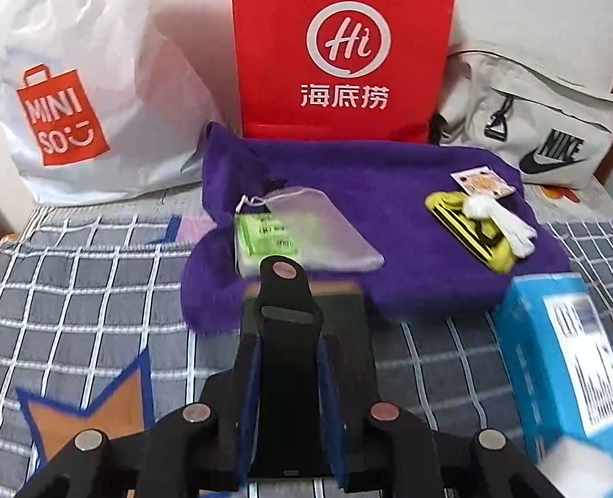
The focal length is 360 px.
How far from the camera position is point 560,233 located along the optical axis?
36.9 centimetres

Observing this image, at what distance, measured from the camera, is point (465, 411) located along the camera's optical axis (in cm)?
23.0

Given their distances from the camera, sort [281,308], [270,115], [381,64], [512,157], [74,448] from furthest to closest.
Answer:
1. [512,157]
2. [270,115]
3. [381,64]
4. [281,308]
5. [74,448]

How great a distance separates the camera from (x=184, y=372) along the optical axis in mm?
237

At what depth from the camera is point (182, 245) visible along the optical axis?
0.32 metres

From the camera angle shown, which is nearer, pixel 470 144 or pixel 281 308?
pixel 281 308

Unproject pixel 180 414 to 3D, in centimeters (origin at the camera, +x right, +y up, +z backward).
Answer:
(-3.0, -4.0, -7.4)

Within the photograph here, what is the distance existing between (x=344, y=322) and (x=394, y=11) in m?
0.30

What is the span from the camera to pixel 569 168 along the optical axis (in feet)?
1.35

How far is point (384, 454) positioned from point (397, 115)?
378 mm

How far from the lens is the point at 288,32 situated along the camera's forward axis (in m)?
0.30

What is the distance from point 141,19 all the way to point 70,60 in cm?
6.6

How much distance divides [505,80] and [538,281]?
0.27m

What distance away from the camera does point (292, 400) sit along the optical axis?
0.366 feet

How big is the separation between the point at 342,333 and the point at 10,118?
0.37 m

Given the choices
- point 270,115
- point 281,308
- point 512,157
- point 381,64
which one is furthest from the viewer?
point 512,157

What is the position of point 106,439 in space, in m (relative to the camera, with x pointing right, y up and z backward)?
(-0.045, -0.044, -0.063)

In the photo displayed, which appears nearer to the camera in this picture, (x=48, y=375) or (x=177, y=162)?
(x=48, y=375)

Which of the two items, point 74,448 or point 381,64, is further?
point 381,64

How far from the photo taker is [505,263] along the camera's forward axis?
0.30 meters

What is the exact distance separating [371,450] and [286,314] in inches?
2.58

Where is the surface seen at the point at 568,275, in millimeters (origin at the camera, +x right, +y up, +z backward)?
(232, -22, -250)

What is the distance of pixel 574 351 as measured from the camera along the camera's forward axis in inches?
7.91
